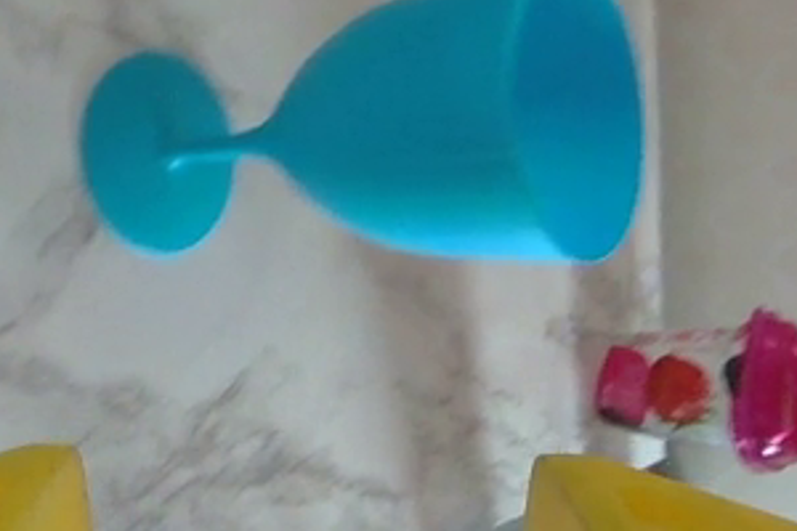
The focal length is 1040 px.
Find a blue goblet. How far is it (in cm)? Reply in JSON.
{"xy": [373, 134], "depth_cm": 27.9}
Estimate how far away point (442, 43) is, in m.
0.266
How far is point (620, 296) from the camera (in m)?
0.697
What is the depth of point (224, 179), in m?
0.404
